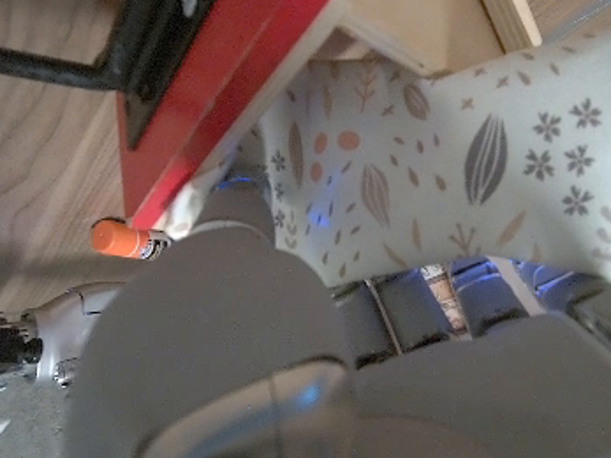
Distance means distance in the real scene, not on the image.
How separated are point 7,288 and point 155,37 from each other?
1.378ft

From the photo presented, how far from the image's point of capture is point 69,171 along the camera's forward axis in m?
0.274

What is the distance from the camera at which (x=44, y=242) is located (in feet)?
1.174

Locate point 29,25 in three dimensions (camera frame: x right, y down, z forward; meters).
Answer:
(-0.113, -0.077, 0.174)

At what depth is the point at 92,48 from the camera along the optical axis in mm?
191

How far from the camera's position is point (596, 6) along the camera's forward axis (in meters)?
0.258

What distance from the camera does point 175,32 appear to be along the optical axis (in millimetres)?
114

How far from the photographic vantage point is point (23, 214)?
1.002 feet

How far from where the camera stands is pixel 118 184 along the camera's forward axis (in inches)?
11.97

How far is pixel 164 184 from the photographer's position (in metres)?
0.127

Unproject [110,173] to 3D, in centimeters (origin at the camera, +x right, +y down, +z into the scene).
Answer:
(-13.6, -3.5, 28.8)

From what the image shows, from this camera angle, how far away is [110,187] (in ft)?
1.003

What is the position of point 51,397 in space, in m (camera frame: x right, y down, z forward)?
(-0.438, 0.271, 0.712)
